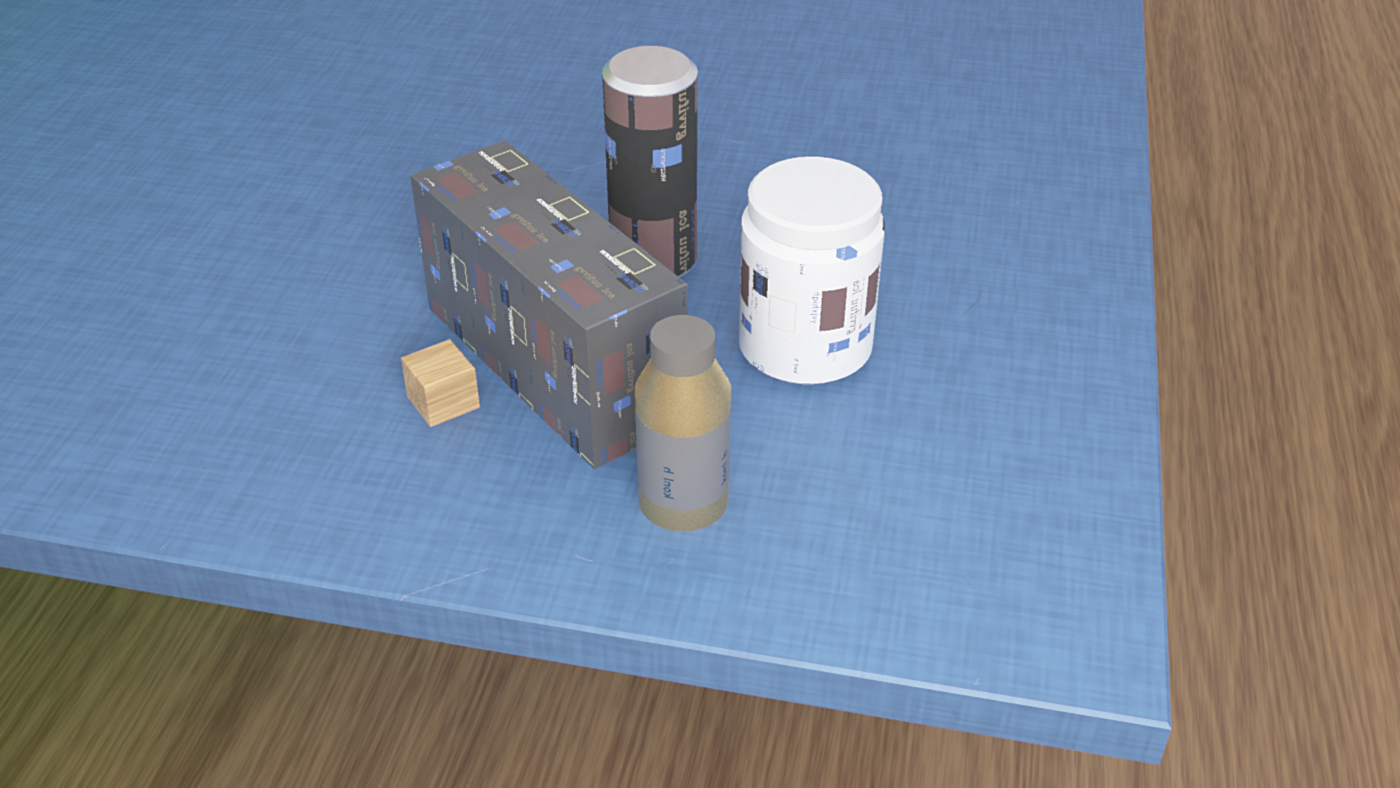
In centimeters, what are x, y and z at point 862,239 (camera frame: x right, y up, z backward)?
(8.4, 8.0, -76.8)

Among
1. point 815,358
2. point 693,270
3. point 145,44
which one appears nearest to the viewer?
point 815,358

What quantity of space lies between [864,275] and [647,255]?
0.382 feet

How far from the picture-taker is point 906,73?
108.9 cm

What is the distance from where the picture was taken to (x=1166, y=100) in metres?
2.38

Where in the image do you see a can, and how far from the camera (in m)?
(653, 151), 0.826 m

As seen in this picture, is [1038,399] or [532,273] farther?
[1038,399]

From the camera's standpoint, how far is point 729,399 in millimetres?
700

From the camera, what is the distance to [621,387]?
746 millimetres

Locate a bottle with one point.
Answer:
(683, 427)

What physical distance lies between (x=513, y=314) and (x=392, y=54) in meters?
0.42

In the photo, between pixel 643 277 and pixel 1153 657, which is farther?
pixel 643 277

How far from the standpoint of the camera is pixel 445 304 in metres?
0.84

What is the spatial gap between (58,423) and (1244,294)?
1.62m

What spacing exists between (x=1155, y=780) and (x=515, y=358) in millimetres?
901

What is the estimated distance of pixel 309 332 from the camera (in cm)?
85.4

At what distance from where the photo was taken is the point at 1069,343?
849 mm

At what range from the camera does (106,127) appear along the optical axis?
1026mm

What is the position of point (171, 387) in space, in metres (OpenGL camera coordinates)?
(-0.292, 0.004, -0.816)
